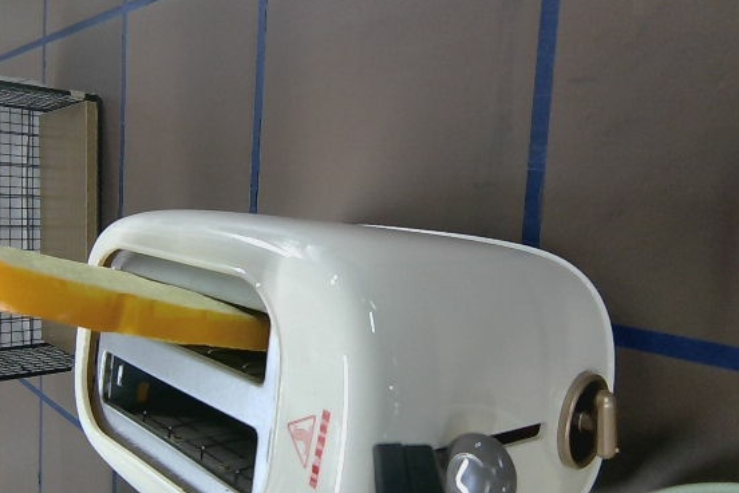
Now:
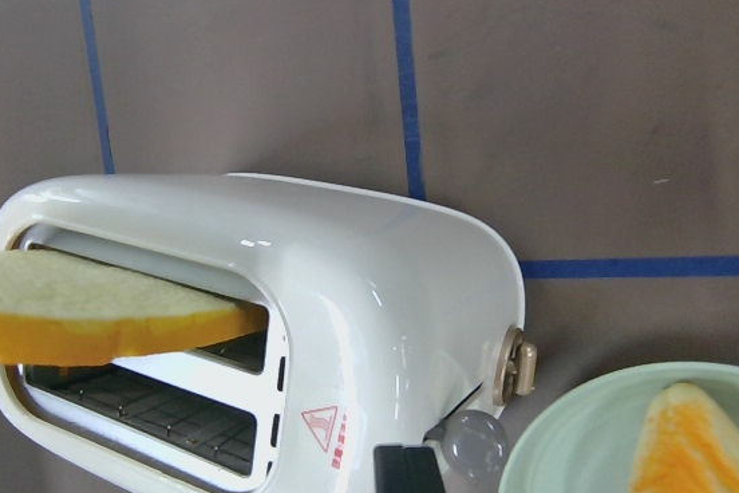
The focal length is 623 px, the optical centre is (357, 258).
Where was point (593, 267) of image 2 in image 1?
[721, 352]
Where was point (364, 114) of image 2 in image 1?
[491, 136]
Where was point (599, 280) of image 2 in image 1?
[725, 369]
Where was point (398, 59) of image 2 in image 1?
[536, 81]
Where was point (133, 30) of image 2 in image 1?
[297, 31]
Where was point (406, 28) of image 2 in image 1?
[550, 48]
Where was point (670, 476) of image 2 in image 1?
out of view
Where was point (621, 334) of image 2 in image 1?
out of view
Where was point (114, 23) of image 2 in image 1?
[283, 23]
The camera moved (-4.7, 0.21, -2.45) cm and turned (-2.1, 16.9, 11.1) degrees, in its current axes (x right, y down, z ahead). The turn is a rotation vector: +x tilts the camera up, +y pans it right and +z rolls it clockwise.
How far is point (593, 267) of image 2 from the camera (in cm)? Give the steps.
Same point in image 1: (721, 352)
Lens distortion: small
Corrected for the turn = (721, 352) rotated by (2.1, -16.9, -11.1) degrees = (513, 273)
Disparity in x = 513 − 593 = -80 px
Pixels from centre = 513 − 357 = 156 px
Depth = (focal length × move right − pixels from centre × move ahead) ÷ disparity = (623 × (-4.7) − 156 × (-2.45)) ÷ (-80) = (-2928.1 − (-382.2)) ÷ (-80) = -2545.9 ÷ (-80) = 31.8 cm
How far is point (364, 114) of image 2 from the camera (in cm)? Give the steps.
Same point in image 1: (491, 136)
Lens distortion: small
Corrected for the turn = (491, 136) rotated by (2.1, -16.9, -11.1) degrees = (279, 108)
Disparity in x = 279 − 364 = -85 px
Pixels from centre = 279 − 357 = -78 px
Depth = (focal length × move right − pixels from centre × move ahead) ÷ disparity = (623 × (-4.7) − (-78) × (-2.45)) ÷ (-85) = (-2928.1 − 191.1) ÷ (-85) = -3119.2 ÷ (-85) = 36.7 cm
